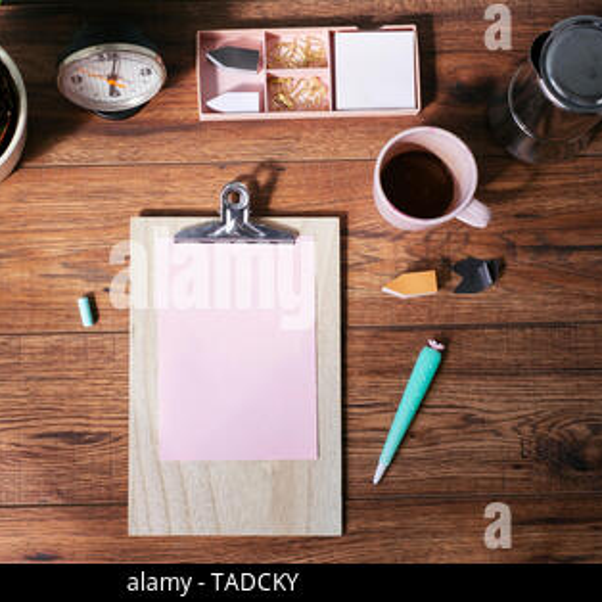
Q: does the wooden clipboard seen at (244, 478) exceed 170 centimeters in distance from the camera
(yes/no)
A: no
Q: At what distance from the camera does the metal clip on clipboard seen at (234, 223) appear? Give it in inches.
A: about 29.5 inches
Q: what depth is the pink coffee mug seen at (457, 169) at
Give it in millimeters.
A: about 731 millimeters
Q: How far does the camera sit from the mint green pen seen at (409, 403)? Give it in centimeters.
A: about 75.7 centimeters
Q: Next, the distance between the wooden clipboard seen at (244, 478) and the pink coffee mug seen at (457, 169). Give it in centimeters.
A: about 34.4 centimeters
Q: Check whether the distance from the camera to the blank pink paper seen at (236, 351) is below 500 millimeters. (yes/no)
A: no
